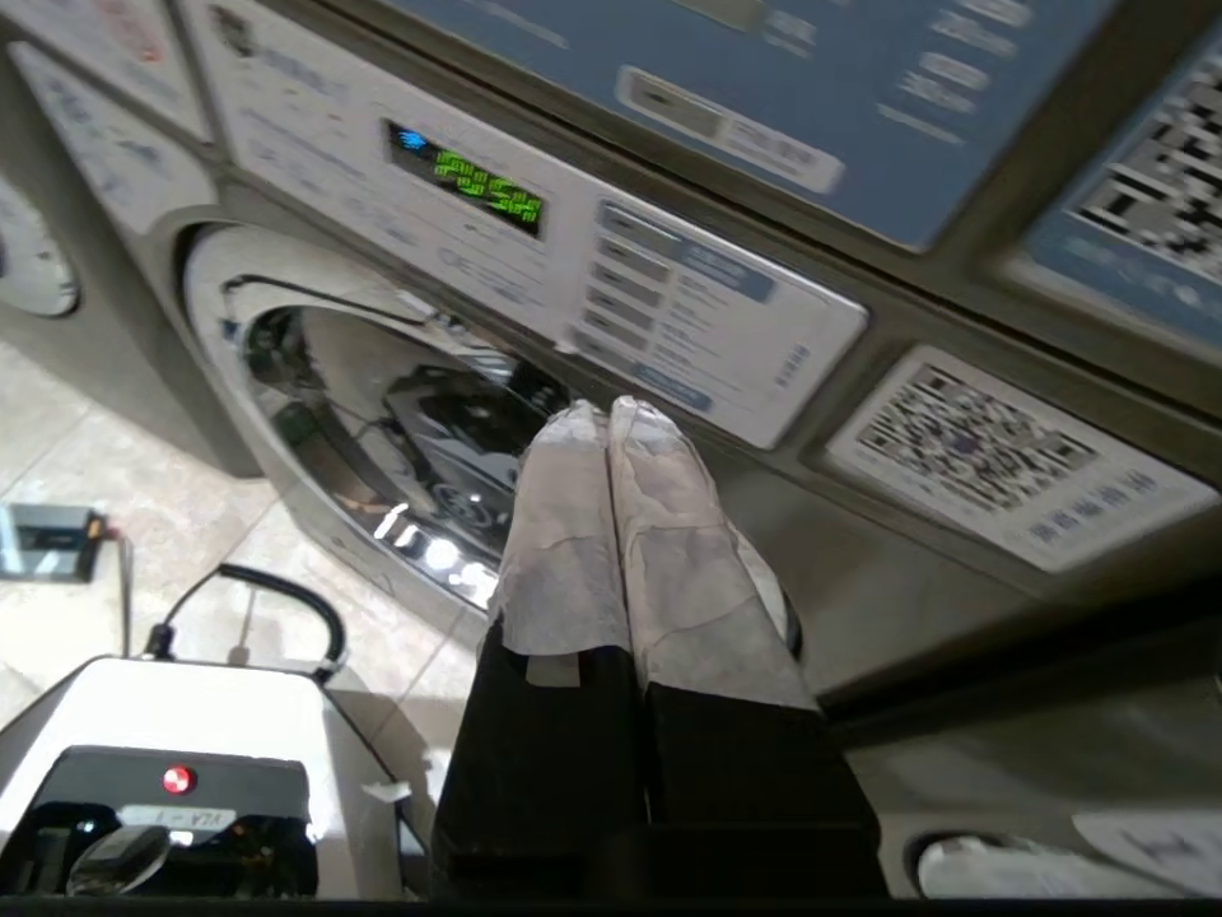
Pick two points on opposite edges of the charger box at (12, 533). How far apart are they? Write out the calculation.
Actual size: about 10.3 cm
Endpoints: (11, 579), (14, 505)
Size in the image = sqrt((14 - 11)^2 + (579 - 505)^2) = 74 px
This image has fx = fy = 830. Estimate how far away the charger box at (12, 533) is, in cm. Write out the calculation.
Depth = focal length * actual size / size in the image = 830 * 10.3 / 74 = 115.5 cm
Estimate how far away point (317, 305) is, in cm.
51.1
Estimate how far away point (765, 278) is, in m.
0.266
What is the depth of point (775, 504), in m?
0.389
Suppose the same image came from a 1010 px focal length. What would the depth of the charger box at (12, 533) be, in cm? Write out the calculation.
Depth = focal length * actual size / size in the image = 1010 * 10.3 / 74 = 140.6 cm
